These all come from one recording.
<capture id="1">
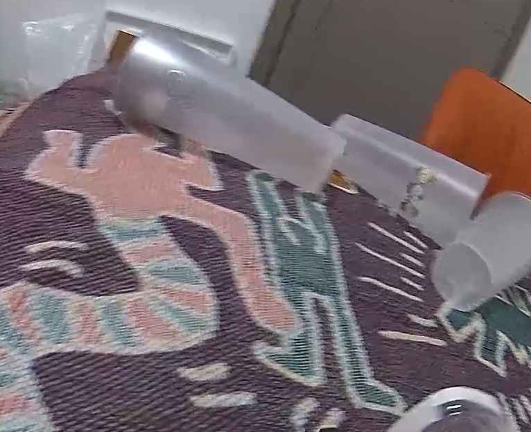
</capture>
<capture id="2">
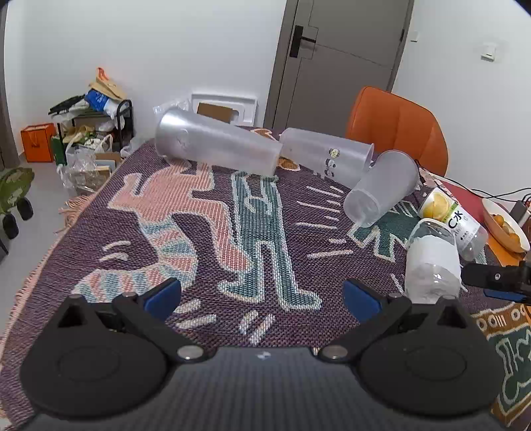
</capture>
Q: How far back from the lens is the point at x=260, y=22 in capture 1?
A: 165.7 cm
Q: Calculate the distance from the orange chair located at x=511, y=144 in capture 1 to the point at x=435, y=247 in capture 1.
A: 59.4 cm
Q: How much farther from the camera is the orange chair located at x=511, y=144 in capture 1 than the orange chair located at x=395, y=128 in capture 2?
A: 16.6 cm
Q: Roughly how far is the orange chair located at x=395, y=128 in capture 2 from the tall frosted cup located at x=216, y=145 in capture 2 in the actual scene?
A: 72.1 cm
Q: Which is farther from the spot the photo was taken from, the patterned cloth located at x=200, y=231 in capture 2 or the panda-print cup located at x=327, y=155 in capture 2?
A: the panda-print cup
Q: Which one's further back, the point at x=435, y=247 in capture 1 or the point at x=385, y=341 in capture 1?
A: the point at x=435, y=247 in capture 1
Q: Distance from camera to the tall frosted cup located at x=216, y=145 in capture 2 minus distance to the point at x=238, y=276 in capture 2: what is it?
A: 10.9 cm
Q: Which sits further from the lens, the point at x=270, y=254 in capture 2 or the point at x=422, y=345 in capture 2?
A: the point at x=270, y=254 in capture 2
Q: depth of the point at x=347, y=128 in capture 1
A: 47.0 cm
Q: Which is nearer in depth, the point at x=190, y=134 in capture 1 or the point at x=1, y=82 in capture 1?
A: the point at x=190, y=134 in capture 1
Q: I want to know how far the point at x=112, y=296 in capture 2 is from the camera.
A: 17.7 cm
